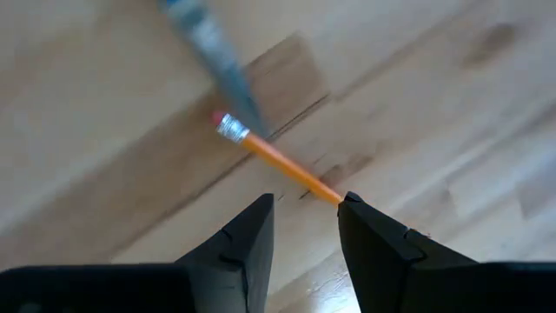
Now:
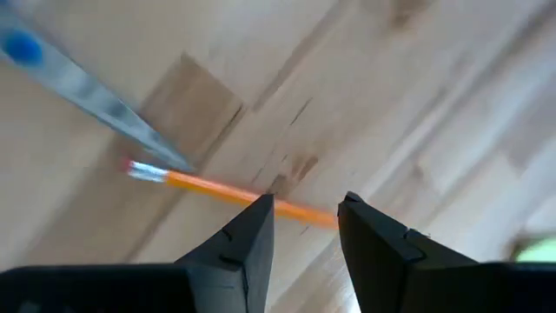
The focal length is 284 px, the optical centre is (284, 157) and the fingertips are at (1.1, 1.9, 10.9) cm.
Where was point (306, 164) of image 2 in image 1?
[359, 162]
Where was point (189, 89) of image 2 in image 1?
[290, 64]
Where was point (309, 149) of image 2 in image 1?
[367, 149]
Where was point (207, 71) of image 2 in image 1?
[310, 54]
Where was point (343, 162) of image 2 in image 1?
[390, 169]
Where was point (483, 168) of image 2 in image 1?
[499, 207]
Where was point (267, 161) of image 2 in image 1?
[331, 149]
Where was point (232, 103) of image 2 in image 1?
[321, 88]
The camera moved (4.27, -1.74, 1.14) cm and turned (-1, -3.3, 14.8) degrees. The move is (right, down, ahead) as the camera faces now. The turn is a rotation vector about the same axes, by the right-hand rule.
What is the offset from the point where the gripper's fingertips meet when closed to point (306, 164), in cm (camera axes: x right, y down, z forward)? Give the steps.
In image 1: (359, 162)
Lens distortion: small
With the camera's turn undone = (359, 162) rotated by (1, 3.3, -14.8) degrees = (375, 135)
Disparity in x = 375 - 306 = 69 px
Pixels from centre = 375 - 284 = 91 px
Depth = (focal length * move right - pixels from centre * move ahead) / disparity = (284 * 4.27 - 91 * 1.14) / 69 = (1212.68 - 103.74) / 69 = 1108.94 / 69 = 16.1 cm
Right of the camera = (x - centre x) * depth / focal length = (306 - 284) * 16.1 / 284 = 1.2 cm
Down from the camera = (y - centre y) * depth / focal length = (164 - 157) * 16.1 / 284 = 0.4 cm
Offset = (right, down, depth) - fingertips = (1.2, 0.4, 16.1) - (1.1, 1.9, 10.9) = (0.1, -1.5, 5.2) cm
Between the fingers? no
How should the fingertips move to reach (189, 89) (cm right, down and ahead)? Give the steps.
In image 1: (290, 64)
Lens distortion: small
With the camera's turn undone = (290, 64) rotated by (1, 3.3, -14.8) degrees = (282, 58)
Disparity in x = 282 - 189 = 93 px
Pixels from centre = 282 - 284 = -2 px
Depth = (focal length * move right - pixels from centre * move ahead) / disparity = (284 * 4.27 - (-2) * 1.14) / 93 = (1212.68 - (-2.28)) / 93 = 1214.96 / 93 = 13.1 cm
Right of the camera = (x - centre x) * depth / focal length = (189 - 284) * 13.1 / 284 = -4.4 cm
Down from the camera = (y - centre y) * depth / focal length = (89 - 157) * 13.1 / 284 = -3.1 cm
Offset = (right, down, depth) - fingertips = (-4.4, -3.1, 13.1) - (1.1, 1.9, 10.9) = (-5.5, -5.0, 2.2) cm
Between the fingers? no
